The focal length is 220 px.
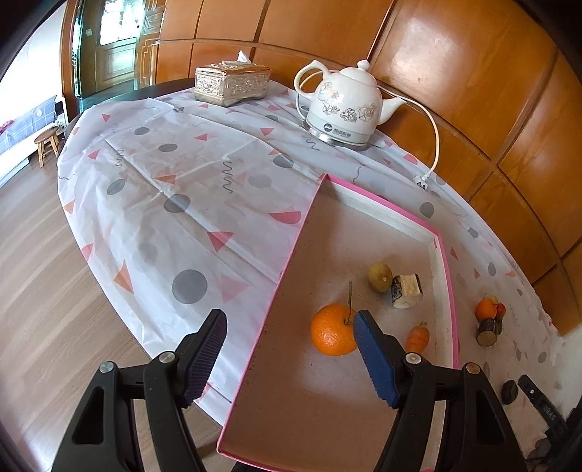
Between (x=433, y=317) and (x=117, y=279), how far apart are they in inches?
13.46

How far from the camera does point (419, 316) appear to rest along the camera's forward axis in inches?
8.20

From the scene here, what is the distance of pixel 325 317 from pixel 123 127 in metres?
0.477

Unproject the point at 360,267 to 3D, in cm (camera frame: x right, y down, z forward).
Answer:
(7.4, 1.5, 22.6)

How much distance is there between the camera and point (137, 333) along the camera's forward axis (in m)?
0.159

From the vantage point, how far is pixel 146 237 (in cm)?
18.5

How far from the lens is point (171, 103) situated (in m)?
0.398

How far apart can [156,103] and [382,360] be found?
2.023 feet

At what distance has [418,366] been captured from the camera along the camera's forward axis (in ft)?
0.212

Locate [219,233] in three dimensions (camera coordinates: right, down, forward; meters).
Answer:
(-0.067, -0.019, 0.209)

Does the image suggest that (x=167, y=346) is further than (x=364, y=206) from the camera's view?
No

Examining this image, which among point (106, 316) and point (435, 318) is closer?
point (106, 316)

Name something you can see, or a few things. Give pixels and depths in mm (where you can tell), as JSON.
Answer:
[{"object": "white kettle", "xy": [346, 105], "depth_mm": 342}, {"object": "cut wood block", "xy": [407, 291], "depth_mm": 188}, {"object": "pink-rimmed tray", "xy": [442, 254], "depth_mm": 245}, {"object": "small orange fruit", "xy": [486, 309]}, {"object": "greenish-brown fruit", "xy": [380, 277], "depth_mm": 201}, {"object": "small carrot", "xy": [417, 337], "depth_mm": 174}]

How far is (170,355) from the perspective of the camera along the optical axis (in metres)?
0.069

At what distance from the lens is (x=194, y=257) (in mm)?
187

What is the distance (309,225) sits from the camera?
0.243m

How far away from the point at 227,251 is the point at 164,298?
71 millimetres

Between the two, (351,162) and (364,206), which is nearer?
(364,206)
